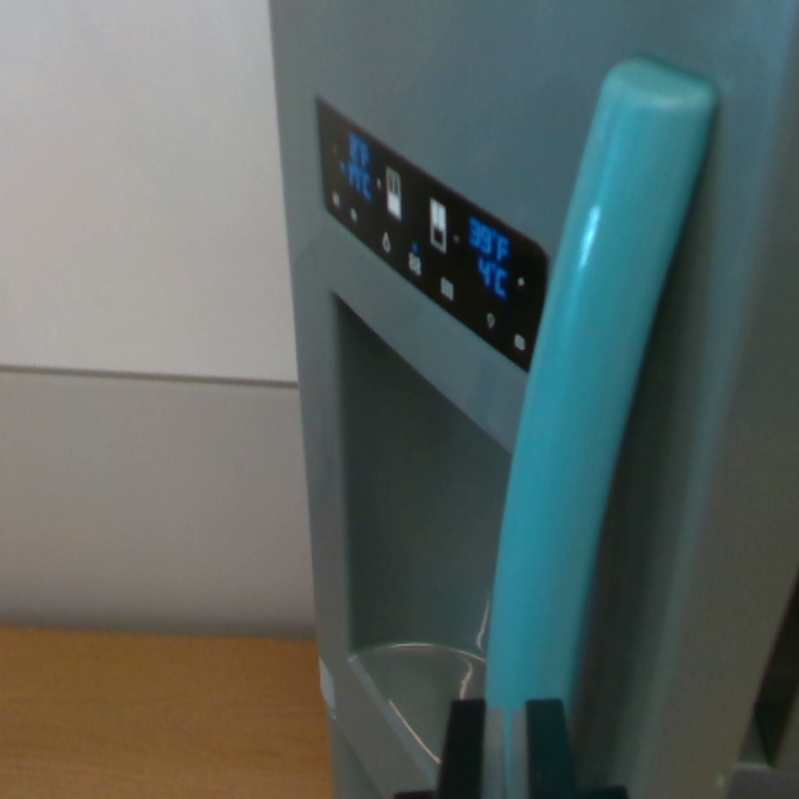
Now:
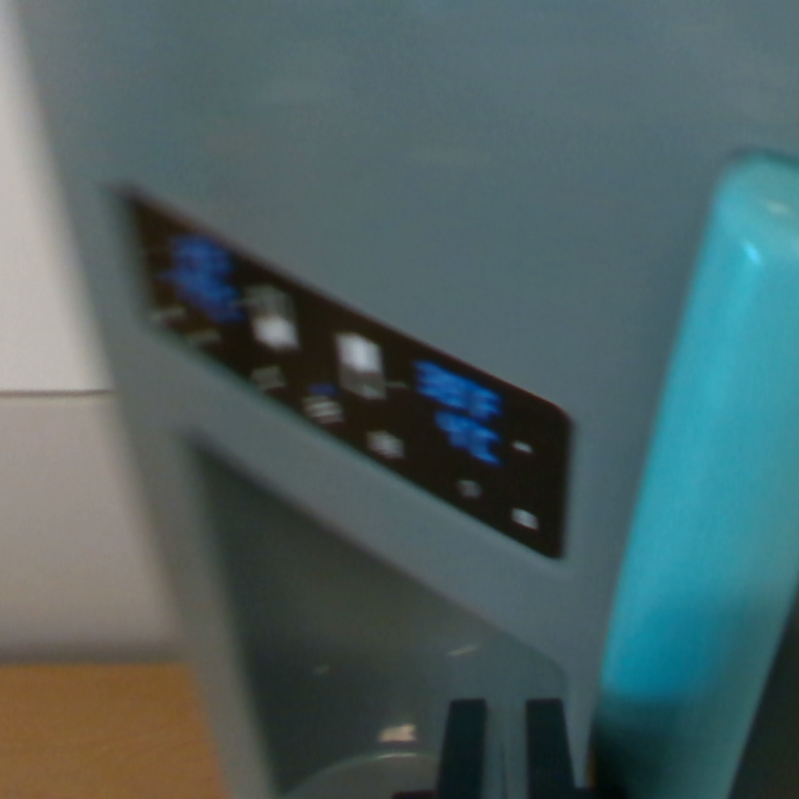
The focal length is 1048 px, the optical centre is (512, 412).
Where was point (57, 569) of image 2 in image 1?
[126, 540]
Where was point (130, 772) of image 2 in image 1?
[180, 719]
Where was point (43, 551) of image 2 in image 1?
[116, 523]
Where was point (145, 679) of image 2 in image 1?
[193, 645]
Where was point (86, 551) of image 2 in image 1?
[154, 525]
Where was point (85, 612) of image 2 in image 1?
[144, 584]
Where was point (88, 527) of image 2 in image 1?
[159, 502]
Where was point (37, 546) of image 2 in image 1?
[111, 518]
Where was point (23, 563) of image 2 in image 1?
[97, 534]
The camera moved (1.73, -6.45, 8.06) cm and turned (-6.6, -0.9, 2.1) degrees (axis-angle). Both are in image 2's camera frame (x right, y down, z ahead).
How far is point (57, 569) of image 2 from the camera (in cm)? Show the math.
In image 1: (126, 540)
Lens distortion: small
Without the rotation = (126, 540) rotated by (6.6, 0.9, -2.1) degrees = (150, 432)
Parallax in y = 432 − 569 = -137 px
Pixels from centre = 432 − 412 = 20 px
Depth = (focal length × move down − pixels from centre × move ahead) / parallax = (1048 × (-6.45) − 20 × 8.06) / (-137) = (-6759.6 − 161.2) / (-137) = -6920.8 / (-137) = 50.5 cm
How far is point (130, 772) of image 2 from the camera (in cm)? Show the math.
In image 1: (180, 719)
Lens distortion: small
Without the rotation = (180, 719) rotated by (6.6, 0.9, -2.1) degrees = (216, 602)
Parallax in y = 602 − 772 = -170 px
Pixels from centre = 602 − 412 = 190 px
Depth = (focal length × move down − pixels from centre × move ahead) / parallax = (1048 × (-6.45) − 190 × 8.06) / (-170) = (-6759.6 − 1531.4) / (-170) = -8291 / (-170) = 48.8 cm
